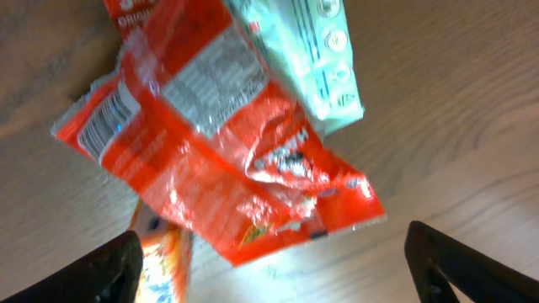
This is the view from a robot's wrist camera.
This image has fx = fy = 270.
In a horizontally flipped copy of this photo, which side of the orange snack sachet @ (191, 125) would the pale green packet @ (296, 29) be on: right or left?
Left.
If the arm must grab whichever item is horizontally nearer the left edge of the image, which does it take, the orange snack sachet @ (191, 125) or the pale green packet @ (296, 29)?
The orange snack sachet.
